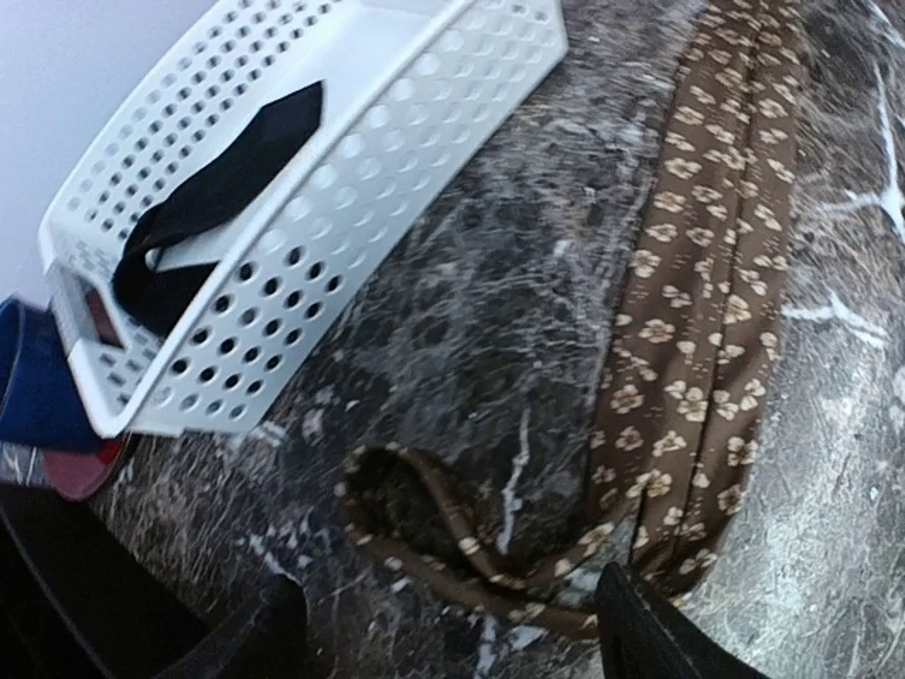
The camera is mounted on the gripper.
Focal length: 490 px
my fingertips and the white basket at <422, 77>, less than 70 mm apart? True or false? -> false
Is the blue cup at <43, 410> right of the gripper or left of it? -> Easy: left.
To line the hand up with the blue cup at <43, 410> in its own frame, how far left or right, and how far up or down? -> Go 0.226 m left and 0.033 m down.
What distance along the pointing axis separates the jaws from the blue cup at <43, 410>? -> Roughly 0.109 m ahead of the tips.
